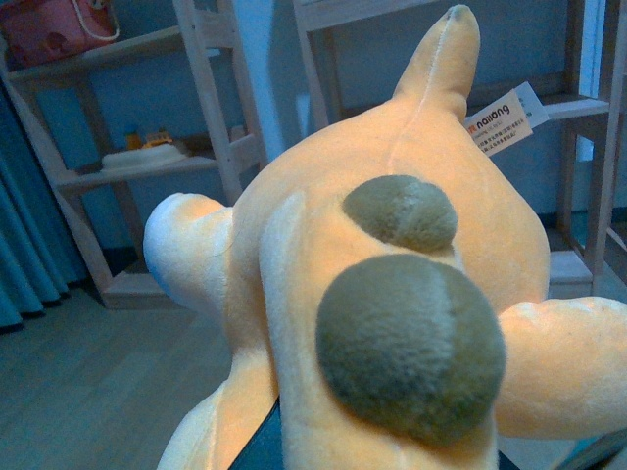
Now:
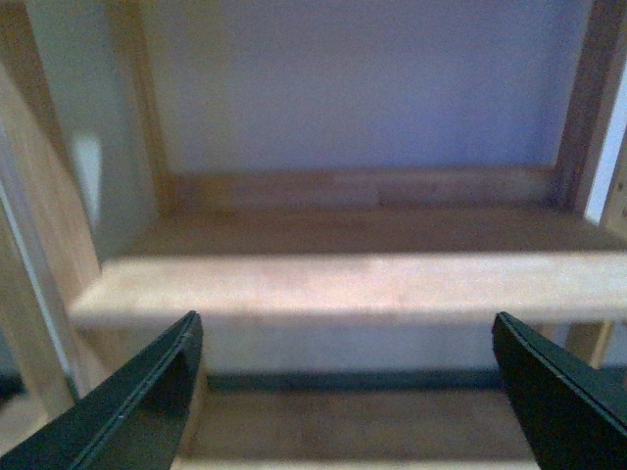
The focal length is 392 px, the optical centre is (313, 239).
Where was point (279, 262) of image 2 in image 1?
hidden
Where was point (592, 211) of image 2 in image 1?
out of view
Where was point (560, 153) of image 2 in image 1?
out of view
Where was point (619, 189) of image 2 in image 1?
out of view
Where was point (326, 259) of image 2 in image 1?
hidden
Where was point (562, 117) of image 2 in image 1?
out of view
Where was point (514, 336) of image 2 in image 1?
on the gripper
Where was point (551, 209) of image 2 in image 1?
out of view
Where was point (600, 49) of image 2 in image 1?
out of view
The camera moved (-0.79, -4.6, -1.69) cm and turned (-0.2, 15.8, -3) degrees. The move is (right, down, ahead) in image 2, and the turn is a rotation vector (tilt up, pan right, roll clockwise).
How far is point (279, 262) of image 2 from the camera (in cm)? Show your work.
Match in image 1: hidden, so can't triangulate
Estimated depth ≈ 44.3 cm
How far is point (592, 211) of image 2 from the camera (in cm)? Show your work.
Match in image 1: out of view, so can't triangulate
Estimated depth ≈ 53.8 cm
